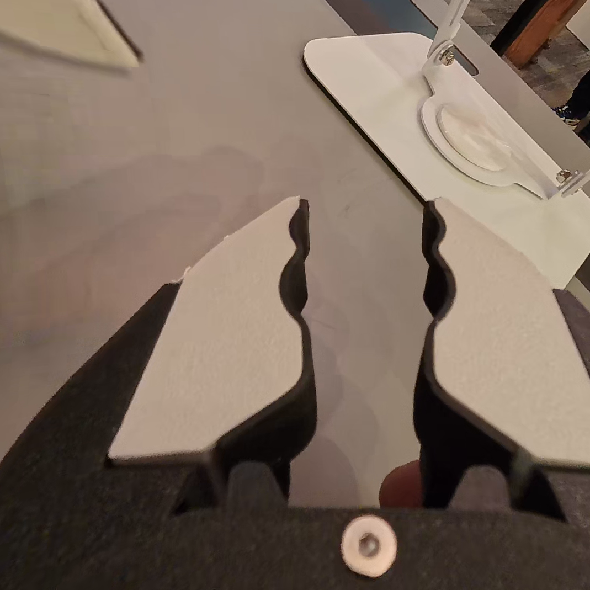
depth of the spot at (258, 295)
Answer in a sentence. Judging by eye, the spot at (258, 295) is 9.2 cm from the camera.
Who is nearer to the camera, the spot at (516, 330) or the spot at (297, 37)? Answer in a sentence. Comparing the spot at (516, 330) and the spot at (297, 37), the smaller distance from the camera belongs to the spot at (516, 330).
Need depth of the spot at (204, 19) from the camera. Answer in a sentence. The distance from the camera to the spot at (204, 19) is 25.6 cm.
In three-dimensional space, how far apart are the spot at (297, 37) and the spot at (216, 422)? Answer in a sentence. The actual distance between the spot at (297, 37) and the spot at (216, 422) is close to 28.6 cm.
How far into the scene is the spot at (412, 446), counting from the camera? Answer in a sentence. In camera coordinates, the spot at (412, 446) has a depth of 17.8 cm.
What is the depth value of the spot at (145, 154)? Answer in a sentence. Judging by eye, the spot at (145, 154) is 19.8 cm from the camera.
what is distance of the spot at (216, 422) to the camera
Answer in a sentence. The camera is separated from the spot at (216, 422) by 7.1 cm.
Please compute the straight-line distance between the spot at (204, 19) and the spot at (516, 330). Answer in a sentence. The distance from the spot at (204, 19) to the spot at (516, 330) is 26.4 cm.
